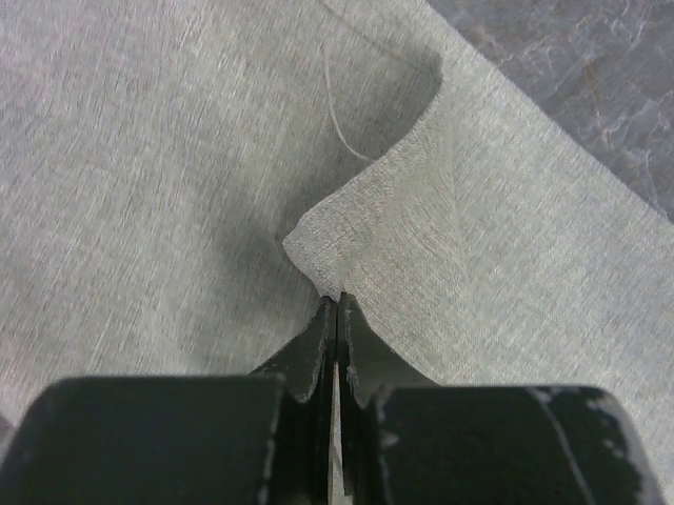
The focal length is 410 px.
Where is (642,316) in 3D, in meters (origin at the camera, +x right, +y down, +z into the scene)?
(0.145, 0.030, 0.197)

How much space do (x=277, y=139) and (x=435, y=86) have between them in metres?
0.070

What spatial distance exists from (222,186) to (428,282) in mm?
92

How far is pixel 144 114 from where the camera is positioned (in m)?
0.153

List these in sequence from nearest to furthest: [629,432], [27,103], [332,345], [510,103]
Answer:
[629,432] < [332,345] < [27,103] < [510,103]

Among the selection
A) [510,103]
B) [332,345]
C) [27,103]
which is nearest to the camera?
[332,345]

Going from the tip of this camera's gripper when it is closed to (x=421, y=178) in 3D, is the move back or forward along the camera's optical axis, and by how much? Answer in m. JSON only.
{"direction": "forward", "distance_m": 0.021}

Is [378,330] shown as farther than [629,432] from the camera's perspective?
Yes

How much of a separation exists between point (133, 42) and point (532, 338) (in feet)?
0.669

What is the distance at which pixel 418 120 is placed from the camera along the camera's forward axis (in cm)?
16.7

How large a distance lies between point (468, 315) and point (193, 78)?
14.7 centimetres

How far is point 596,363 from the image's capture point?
0.193m

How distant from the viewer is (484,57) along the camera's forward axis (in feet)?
0.582

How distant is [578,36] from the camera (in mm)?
186

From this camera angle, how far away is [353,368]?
83 mm

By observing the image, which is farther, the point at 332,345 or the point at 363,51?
the point at 363,51

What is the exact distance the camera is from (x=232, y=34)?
0.157 m

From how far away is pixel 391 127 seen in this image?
0.171 meters

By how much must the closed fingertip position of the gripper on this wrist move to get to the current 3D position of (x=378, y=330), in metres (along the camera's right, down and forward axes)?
(0.016, 0.013, 0.021)

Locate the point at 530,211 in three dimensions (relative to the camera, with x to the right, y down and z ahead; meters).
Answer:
(0.084, -0.019, 0.184)

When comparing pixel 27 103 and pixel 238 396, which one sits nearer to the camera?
pixel 238 396

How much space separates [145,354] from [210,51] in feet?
0.387

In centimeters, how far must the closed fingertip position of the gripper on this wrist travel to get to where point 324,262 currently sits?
1.9

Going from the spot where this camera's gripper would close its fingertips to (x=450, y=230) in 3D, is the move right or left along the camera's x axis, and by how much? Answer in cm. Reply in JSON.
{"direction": "right", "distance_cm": 4.7}

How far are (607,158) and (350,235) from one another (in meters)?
0.130

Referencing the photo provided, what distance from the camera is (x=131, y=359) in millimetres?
155

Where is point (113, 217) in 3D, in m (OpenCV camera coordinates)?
(-0.085, -0.014, 0.152)
